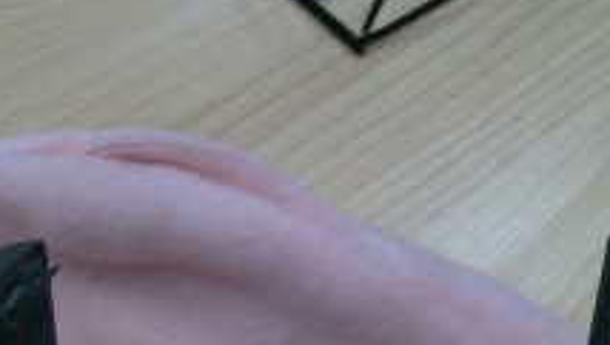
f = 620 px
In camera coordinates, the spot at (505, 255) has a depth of 7.0 inches.
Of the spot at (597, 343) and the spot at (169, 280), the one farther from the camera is the spot at (169, 280).
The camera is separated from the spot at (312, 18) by 9.1 inches.
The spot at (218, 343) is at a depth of 5.8 inches.
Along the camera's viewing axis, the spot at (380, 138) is 7.9 inches out.
